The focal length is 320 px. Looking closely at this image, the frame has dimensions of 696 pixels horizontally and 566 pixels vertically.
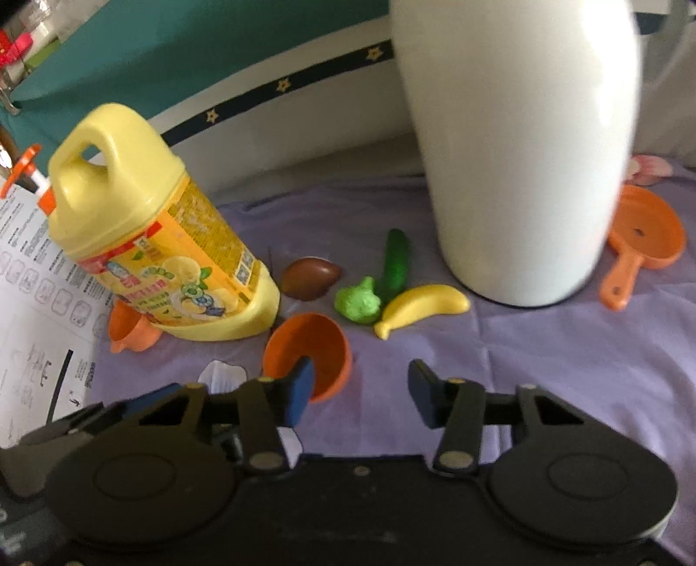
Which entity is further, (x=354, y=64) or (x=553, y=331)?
(x=354, y=64)

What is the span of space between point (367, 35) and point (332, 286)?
228 millimetres

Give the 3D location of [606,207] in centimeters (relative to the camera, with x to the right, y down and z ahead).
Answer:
(15.4, -5.1, 15.5)

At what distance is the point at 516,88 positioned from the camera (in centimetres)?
10.7

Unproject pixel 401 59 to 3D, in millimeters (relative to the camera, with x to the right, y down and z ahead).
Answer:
(23, -124, 143)

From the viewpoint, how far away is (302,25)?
0.208m

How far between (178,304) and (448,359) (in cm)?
21.3

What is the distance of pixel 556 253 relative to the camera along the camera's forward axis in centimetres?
17.9

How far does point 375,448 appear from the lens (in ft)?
0.657

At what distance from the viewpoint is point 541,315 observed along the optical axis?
0.211m

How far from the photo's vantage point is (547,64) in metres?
0.092

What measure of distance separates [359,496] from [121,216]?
19.7 centimetres

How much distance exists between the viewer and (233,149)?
0.313 meters

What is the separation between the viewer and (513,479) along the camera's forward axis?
4.6 cm

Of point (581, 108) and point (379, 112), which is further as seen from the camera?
point (379, 112)

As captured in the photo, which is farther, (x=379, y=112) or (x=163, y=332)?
(x=163, y=332)

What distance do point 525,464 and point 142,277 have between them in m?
0.251
